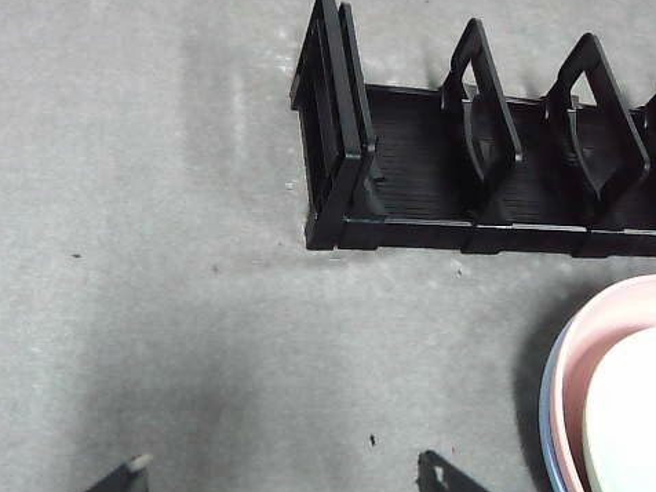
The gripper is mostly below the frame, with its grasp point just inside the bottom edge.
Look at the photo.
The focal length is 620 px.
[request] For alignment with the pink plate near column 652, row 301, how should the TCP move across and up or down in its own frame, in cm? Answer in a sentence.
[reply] The in-plane displacement from the gripper axis to the pink plate near column 652, row 301 amounts to 21.2 cm to the right and 4.5 cm down.
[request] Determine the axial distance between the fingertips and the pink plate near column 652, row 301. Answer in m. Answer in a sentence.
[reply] The along-axis distance from the fingertips to the pink plate near column 652, row 301 works out to 0.242 m.
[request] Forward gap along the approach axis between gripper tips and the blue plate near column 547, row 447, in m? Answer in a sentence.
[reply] Ignoring sideways offset, the blue plate near column 547, row 447 is ahead of the fingertips along the tool axis by 0.167 m.
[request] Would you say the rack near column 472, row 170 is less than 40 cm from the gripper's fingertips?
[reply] yes
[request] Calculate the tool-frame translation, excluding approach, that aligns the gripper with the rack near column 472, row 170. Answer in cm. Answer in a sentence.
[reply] In the gripper frame, pointing the fingers straight at the rack near column 472, row 170 calls for a shift of 11.2 cm to the right and 2.5 cm up.
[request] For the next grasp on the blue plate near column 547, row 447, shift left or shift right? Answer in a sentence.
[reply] Compared with the jaws, the blue plate near column 547, row 447 is off to the right.
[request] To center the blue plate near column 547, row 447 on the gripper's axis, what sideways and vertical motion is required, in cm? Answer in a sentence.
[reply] The in-plane displacement from the gripper axis to the blue plate near column 547, row 447 amounts to 13.0 cm to the right and 9.7 cm down.
